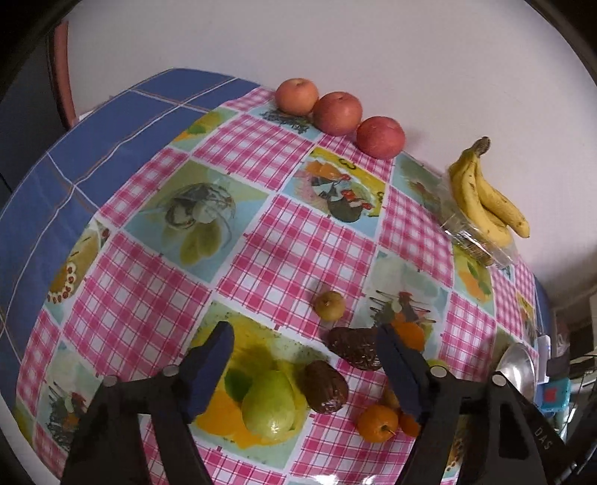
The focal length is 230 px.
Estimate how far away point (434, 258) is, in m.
0.26
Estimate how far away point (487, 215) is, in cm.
25.8
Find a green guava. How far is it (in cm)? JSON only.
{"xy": [269, 404], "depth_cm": 12.9}
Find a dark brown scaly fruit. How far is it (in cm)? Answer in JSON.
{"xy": [327, 388], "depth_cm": 15.2}
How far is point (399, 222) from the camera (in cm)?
27.2
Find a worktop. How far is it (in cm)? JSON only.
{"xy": [283, 238], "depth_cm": 22.1}
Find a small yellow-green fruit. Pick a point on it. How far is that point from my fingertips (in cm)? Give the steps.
Where the fingertips would meet: pixel (302, 322), depth ≈ 13.1 cm
Small yellow-green fruit: pixel (329, 305), depth ≈ 18.4 cm
Ahead = object depth - fingertip depth = 18.4 - 13.1 = 5.3 cm
Right of the fingertips ≈ 2.2 cm
Down from the fingertips ≈ 0.0 cm
Total distance = sqrt(ahead^2 + right^2 + down^2) = sqrt(5.3^2 + 2.2^2 + 0.0^2) = 5.7 cm
